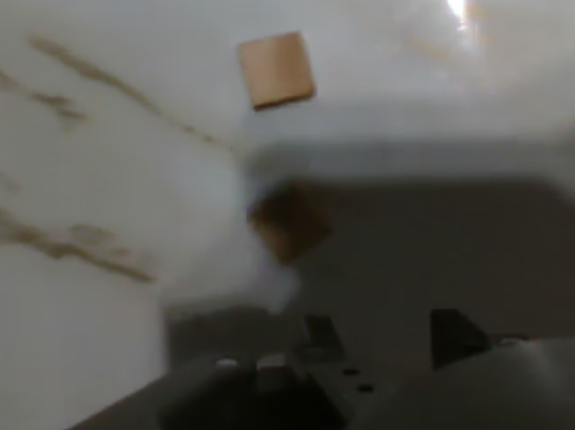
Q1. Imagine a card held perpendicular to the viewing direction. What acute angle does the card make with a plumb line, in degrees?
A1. About 79 degrees.

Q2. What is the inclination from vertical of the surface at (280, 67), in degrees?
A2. About 88 degrees.

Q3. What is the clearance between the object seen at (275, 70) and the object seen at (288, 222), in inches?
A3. About 1 inch.

